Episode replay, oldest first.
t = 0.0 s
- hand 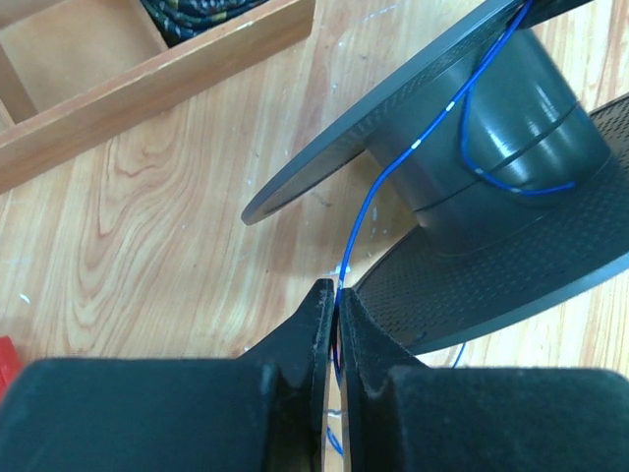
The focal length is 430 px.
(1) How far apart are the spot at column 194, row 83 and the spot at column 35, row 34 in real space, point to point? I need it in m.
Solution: 0.103
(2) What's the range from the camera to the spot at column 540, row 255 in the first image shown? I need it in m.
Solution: 0.127
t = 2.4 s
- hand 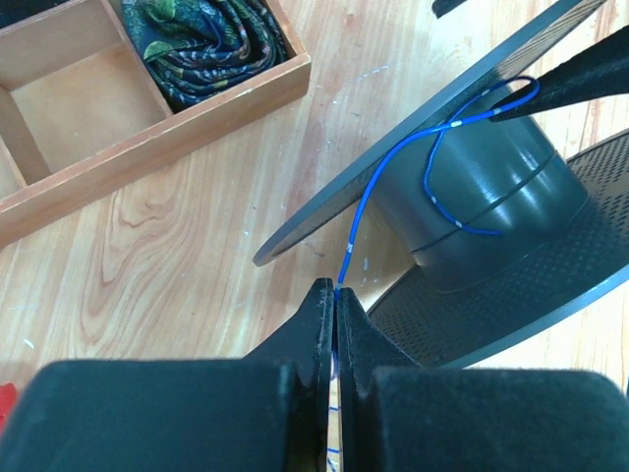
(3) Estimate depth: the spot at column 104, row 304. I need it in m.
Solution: 0.278
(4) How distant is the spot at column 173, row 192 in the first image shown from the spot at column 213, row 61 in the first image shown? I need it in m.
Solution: 0.082
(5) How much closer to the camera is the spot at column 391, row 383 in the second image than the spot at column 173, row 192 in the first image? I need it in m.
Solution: 0.238
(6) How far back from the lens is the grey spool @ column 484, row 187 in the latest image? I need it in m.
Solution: 0.161
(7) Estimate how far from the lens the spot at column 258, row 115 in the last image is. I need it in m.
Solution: 0.290
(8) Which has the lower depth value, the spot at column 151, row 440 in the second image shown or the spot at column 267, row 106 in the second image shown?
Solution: spot at column 151, row 440 in the second image shown
